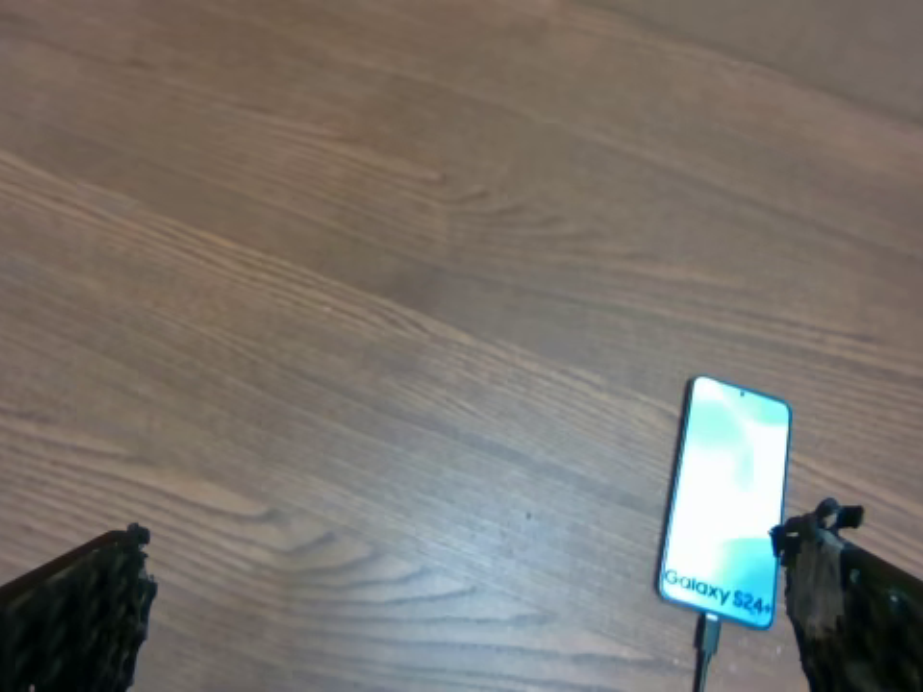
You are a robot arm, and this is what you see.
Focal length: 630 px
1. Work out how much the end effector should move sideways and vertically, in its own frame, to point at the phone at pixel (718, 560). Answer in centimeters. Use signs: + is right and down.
[17.5, 22.8]
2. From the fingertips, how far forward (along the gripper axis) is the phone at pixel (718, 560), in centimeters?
23.0
